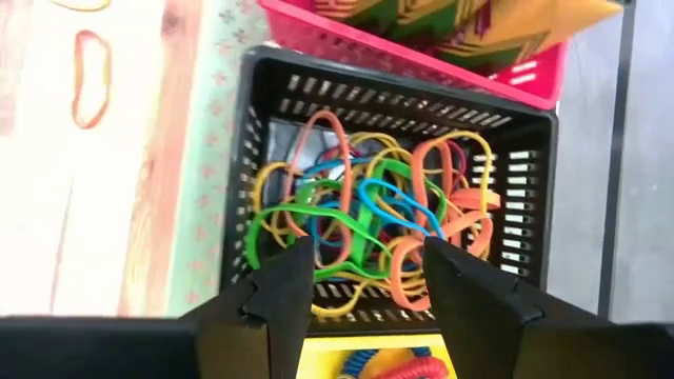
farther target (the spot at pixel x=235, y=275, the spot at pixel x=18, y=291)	the spot at pixel x=18, y=291
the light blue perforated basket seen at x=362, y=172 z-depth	no light blue perforated basket in this image
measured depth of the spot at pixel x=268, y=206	17 cm
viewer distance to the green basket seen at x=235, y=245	not found
